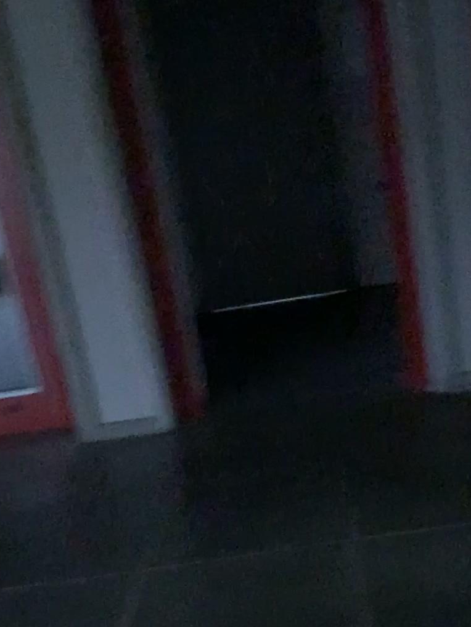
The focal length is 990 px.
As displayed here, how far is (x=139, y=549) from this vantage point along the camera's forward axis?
326cm

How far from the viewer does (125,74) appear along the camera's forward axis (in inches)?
165

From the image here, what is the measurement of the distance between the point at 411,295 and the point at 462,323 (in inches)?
10.4

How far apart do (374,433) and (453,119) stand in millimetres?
1302

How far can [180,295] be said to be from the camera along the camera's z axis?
14.9 ft

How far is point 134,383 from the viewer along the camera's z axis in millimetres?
4376

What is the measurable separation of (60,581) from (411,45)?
249cm

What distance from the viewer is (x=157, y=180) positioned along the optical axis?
4.40m

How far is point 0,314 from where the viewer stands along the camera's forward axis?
4650 millimetres

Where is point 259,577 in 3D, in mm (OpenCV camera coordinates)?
(70, 789, 2904)

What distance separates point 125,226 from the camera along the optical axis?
425cm

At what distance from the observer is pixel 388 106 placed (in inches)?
162

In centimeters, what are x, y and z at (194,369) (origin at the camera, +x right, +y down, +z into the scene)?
(-19, 26, 457)

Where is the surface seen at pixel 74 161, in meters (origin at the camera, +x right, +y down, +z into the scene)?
(-0.67, -0.63, 4.18)

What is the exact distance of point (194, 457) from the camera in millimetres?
3994
